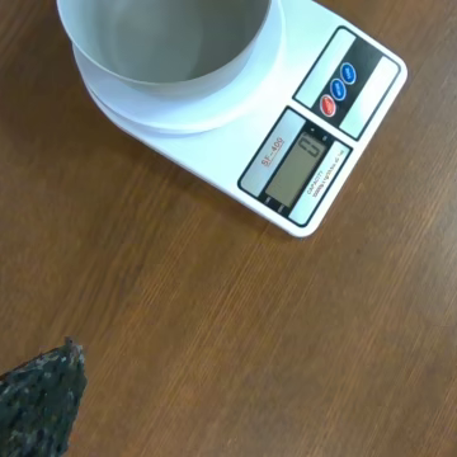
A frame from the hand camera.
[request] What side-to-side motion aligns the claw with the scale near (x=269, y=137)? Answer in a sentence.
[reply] The lateral move that lines the hand up with the scale near (x=269, y=137) is 0.3 inches left.
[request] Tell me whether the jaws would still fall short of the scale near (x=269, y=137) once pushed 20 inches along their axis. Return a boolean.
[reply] false
